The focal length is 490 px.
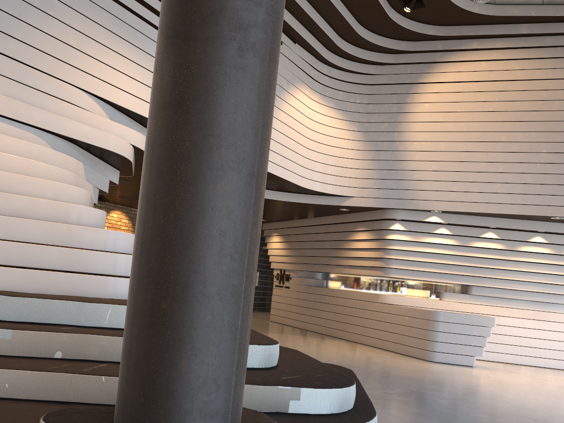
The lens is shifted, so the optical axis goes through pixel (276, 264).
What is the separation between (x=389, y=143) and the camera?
9074 mm

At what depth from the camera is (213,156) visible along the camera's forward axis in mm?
1317

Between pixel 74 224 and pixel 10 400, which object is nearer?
pixel 10 400

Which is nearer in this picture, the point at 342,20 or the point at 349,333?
the point at 342,20

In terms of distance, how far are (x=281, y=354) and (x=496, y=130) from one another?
6570 millimetres

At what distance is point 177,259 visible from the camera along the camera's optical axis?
4.28ft

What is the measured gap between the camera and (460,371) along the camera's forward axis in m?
7.84

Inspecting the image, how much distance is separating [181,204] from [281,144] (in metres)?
7.08

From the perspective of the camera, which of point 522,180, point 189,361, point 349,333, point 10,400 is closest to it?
point 189,361

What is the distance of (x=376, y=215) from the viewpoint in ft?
31.0

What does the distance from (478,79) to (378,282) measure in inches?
170

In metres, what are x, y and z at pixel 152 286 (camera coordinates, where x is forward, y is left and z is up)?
(1.32, 0.34, -0.06)

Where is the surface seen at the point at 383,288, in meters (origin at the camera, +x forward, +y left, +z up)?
(10.23, -2.26, -0.52)

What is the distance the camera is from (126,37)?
5301mm

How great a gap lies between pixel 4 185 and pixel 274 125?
192 inches

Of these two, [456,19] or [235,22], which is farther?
[456,19]

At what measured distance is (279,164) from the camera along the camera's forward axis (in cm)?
809

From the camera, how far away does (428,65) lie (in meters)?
8.90

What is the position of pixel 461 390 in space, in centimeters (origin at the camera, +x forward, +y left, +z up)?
(627, -239, -163)

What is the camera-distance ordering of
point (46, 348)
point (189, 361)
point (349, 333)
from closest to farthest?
point (189, 361) < point (46, 348) < point (349, 333)

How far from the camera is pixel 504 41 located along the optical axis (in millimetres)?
8431

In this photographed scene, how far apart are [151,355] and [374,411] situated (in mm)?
2334

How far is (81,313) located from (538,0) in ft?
28.4
